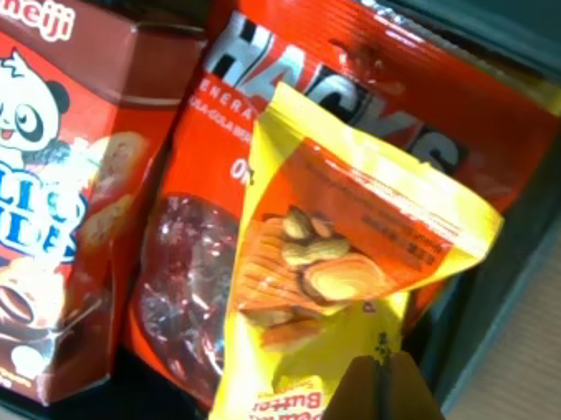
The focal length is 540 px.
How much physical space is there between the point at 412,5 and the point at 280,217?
0.195 ft

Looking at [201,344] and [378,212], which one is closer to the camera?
[378,212]

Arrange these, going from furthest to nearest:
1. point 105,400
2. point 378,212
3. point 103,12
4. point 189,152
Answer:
point 105,400, point 189,152, point 103,12, point 378,212

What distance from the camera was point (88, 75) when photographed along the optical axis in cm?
15.6

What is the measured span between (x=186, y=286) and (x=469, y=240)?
0.105 metres

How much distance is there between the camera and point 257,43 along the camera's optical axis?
16.7cm

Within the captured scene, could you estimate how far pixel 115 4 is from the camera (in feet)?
0.519

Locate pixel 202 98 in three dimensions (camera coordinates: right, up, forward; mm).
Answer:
(-23, 35, 173)

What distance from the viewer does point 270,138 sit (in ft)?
0.445

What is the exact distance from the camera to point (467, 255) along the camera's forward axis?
0.122 m

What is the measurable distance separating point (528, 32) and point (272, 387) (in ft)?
0.372

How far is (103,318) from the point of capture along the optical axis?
0.208 m

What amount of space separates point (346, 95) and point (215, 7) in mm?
52

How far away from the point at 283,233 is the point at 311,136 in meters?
0.025

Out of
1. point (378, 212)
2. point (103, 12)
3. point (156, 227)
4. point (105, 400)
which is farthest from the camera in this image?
point (105, 400)

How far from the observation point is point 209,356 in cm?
19.1

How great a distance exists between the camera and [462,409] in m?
0.239

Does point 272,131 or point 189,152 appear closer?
point 272,131

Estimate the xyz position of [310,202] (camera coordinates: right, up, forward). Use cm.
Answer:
(0.8, 0.2, 13.3)

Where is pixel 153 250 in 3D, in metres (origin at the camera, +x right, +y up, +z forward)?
(-0.044, -0.014, 0.202)

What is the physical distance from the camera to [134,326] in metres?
0.217

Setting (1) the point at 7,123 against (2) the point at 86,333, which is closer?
(1) the point at 7,123
